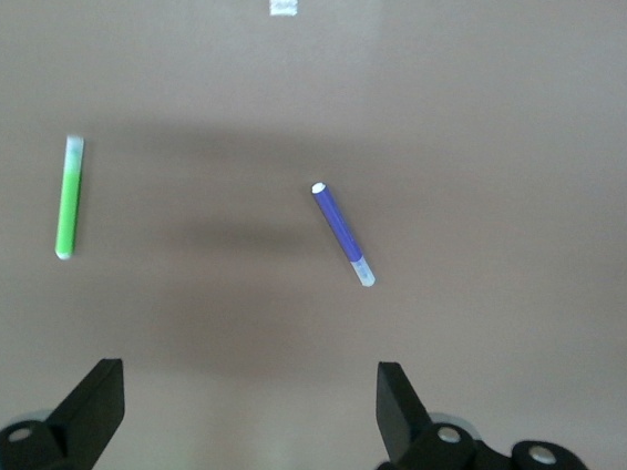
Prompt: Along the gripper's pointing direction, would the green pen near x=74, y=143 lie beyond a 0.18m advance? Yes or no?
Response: yes

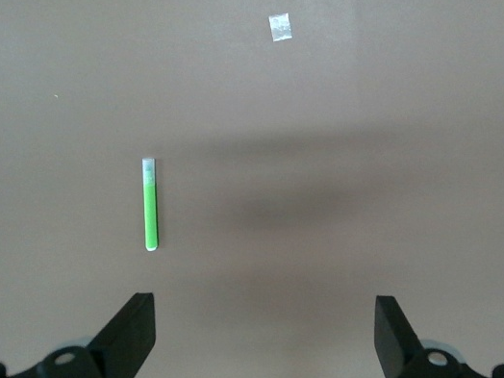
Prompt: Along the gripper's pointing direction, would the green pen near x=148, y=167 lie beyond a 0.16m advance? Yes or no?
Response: yes

